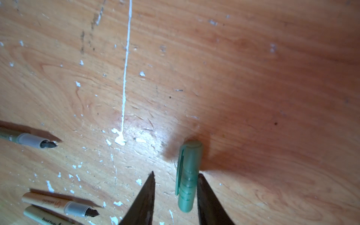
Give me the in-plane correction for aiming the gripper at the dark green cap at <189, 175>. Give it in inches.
right by 0.4 in; up by 0.2 in
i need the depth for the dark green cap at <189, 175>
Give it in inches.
approx. 3.7 in
